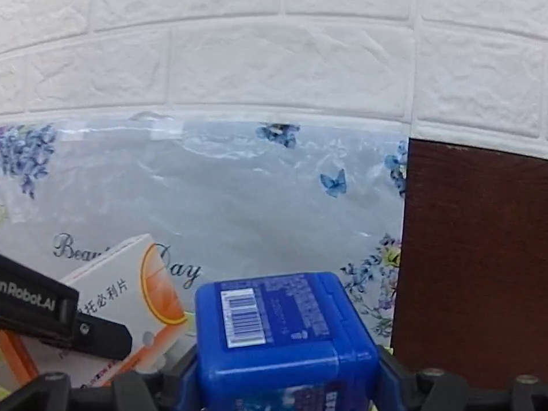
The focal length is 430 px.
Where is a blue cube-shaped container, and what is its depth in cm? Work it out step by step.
Pixel: (287, 354)
Endpoints: (198, 378), (377, 356)
Span in the image = sqrt((377 - 198)^2 + (378 - 356)^2) = 180 px
Physical span ≈ 4.9 cm
Depth = focal length * physical span / span in the image = 430 * 4.9 / 180 = 11.7 cm
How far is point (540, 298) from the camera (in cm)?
27.3
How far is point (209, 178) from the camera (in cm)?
32.2
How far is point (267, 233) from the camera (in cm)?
32.0
